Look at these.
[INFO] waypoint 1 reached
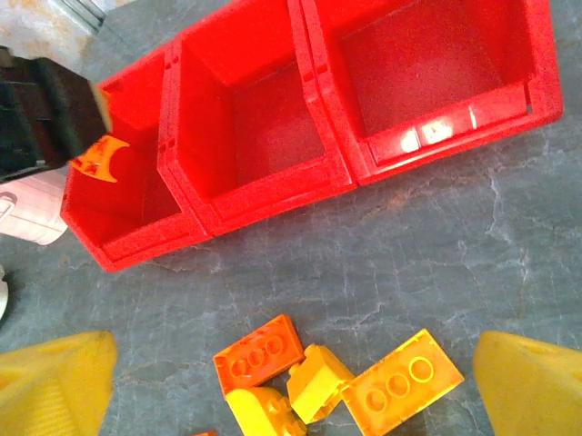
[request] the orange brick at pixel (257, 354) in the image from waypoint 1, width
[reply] About 3.4 centimetres, judging by the image.
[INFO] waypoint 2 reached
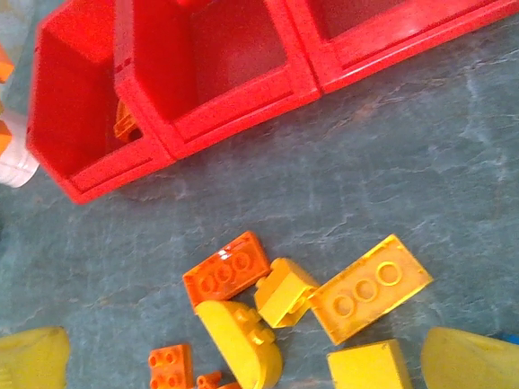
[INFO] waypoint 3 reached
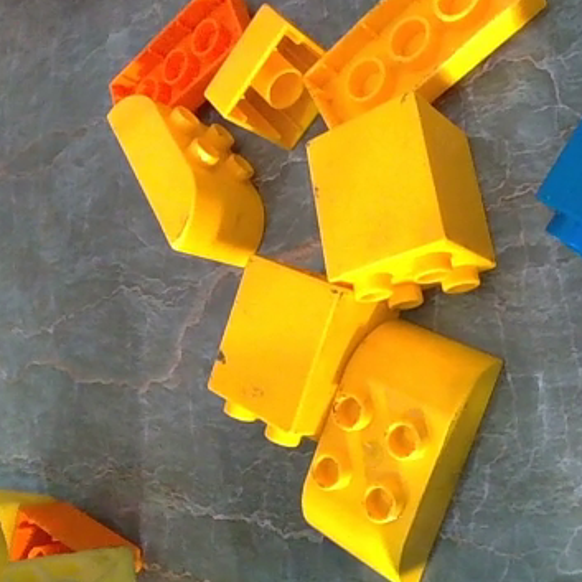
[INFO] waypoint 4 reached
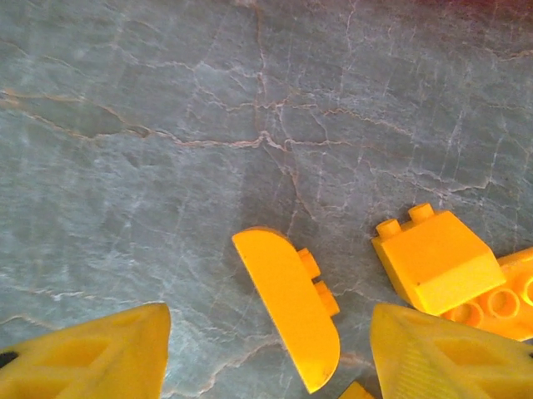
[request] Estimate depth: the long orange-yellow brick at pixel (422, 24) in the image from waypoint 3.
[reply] The long orange-yellow brick at pixel (422, 24) in the image from waypoint 3 sits about 17.3 centimetres away.
